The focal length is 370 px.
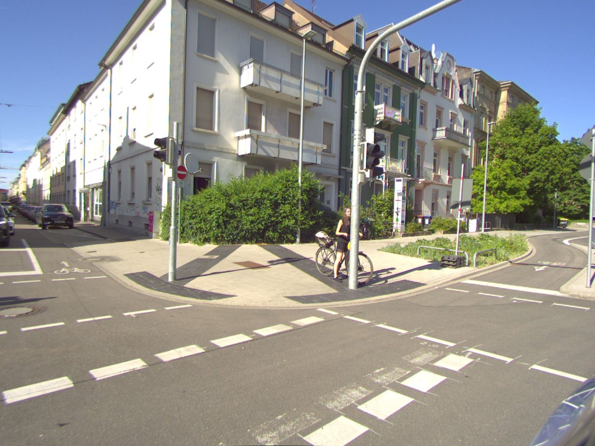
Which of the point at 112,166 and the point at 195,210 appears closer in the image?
the point at 195,210

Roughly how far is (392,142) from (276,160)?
40.9ft

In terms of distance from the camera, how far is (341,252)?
29.1 feet

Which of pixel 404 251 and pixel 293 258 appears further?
pixel 404 251

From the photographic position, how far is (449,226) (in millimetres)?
26856

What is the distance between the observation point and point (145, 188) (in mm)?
19700

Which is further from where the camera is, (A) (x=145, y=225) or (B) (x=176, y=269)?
(A) (x=145, y=225)

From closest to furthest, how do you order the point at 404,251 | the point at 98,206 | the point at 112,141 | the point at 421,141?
1. the point at 404,251
2. the point at 112,141
3. the point at 98,206
4. the point at 421,141

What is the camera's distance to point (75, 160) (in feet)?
124

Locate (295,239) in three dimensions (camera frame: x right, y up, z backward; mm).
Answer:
(-109, -695, -16098)

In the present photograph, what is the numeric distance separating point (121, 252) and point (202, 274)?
5.64 metres

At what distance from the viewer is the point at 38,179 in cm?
7345

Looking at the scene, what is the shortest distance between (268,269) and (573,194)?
210 feet

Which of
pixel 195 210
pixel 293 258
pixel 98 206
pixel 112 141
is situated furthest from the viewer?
pixel 98 206

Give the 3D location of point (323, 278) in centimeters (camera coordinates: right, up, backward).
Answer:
(62, -129, -888)

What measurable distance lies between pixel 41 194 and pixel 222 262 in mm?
75186

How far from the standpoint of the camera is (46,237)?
59.3ft

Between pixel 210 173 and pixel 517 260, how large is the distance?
13723 mm

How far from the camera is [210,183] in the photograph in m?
18.8

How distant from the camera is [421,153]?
33878 mm

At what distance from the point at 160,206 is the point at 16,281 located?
34.3 ft

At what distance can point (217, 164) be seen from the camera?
1870 cm

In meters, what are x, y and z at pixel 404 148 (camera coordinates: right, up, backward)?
(8.98, 6.09, -31.67)
